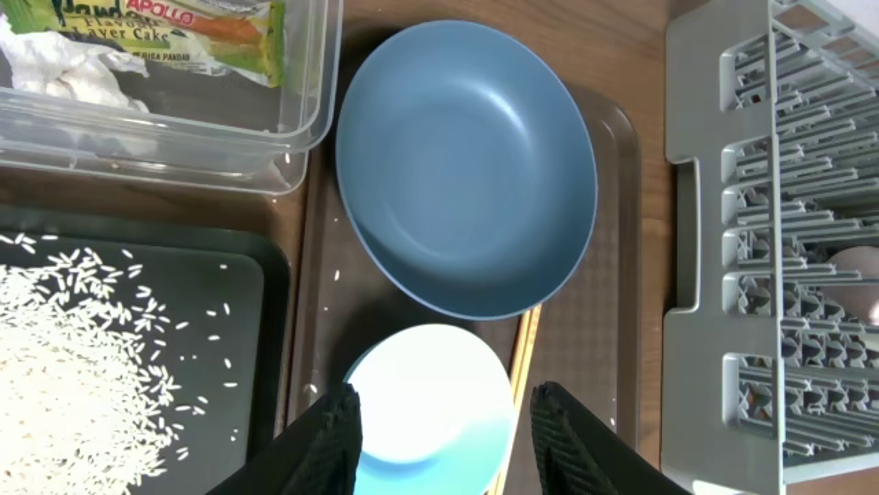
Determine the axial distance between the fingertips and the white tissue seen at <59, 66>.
approximately 14.9 centimeters
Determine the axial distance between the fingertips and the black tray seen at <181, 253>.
approximately 15.6 centimeters
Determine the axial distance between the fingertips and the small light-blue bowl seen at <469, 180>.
approximately 26.3 centimeters
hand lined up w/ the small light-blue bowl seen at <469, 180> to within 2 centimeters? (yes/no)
no
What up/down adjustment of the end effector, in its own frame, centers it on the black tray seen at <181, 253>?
4.3 centimeters down
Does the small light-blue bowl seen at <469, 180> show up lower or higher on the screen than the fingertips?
higher
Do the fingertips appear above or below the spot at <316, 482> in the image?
above
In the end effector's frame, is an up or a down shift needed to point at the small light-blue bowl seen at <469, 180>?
down
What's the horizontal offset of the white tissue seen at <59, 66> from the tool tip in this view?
17.6 centimeters to the left
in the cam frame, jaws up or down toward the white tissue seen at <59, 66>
up
